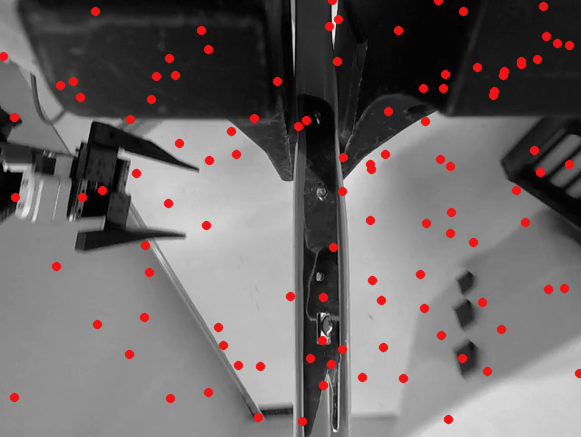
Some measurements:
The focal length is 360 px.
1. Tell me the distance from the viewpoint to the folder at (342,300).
~10cm
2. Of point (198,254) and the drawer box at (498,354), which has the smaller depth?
The drawer box at (498,354)
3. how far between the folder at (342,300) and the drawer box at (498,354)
~31cm
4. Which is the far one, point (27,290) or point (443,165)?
Point (27,290)
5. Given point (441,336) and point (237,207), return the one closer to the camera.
Point (441,336)
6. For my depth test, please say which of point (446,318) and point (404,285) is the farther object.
Point (404,285)
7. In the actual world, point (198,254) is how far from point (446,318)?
~51cm
